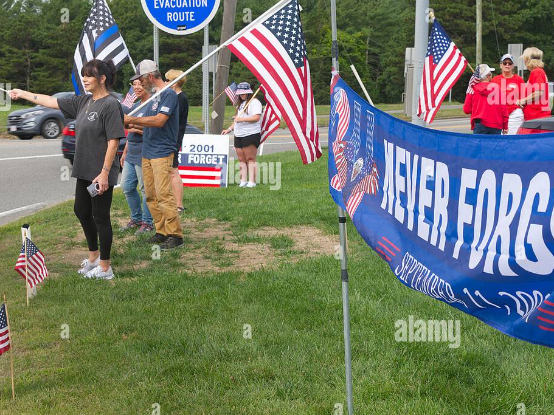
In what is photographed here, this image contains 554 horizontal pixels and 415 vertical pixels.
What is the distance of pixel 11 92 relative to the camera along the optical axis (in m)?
6.38

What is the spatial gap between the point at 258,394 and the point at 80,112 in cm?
375

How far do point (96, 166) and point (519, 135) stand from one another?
516 cm

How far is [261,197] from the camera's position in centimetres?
1152

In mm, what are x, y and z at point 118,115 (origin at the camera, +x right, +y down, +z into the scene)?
(-1412, -817, 6892)

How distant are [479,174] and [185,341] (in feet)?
10.0

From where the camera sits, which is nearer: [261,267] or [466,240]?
[466,240]

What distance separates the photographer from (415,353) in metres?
4.95

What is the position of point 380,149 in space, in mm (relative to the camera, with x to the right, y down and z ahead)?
(447, -253, 3398)

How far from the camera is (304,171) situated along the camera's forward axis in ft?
49.7

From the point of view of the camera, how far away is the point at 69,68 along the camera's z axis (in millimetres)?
67789

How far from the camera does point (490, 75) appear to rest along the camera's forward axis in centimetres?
1216

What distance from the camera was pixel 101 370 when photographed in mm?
4697

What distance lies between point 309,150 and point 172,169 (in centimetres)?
471

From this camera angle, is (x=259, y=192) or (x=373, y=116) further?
(x=259, y=192)

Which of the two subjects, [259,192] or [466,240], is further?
[259,192]

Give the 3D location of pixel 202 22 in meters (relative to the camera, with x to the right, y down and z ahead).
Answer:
(-0.84, -2.10, 8.78)

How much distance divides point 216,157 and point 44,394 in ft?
29.1

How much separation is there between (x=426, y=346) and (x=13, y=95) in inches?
153

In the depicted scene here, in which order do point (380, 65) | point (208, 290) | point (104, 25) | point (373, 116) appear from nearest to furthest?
point (373, 116) < point (208, 290) < point (104, 25) < point (380, 65)

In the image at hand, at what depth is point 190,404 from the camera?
421 cm

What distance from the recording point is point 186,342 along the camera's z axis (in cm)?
515

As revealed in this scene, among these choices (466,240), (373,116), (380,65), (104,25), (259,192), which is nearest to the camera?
(466,240)
